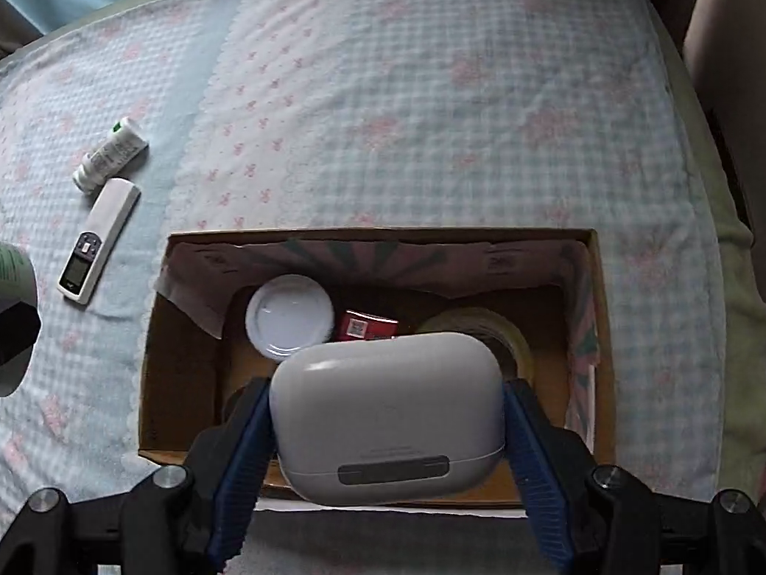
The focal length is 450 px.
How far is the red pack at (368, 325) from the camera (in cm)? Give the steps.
Real size ≈ 4.6 cm
Edges: (337, 325), (398, 325)
Size in the image = 398 − 337 = 61 px
Depth = focal length × real size ÷ size in the image = 450 × 4.6 ÷ 61 = 33.9 cm
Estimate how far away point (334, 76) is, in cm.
48.1
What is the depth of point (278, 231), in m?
0.31
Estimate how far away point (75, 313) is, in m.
0.44
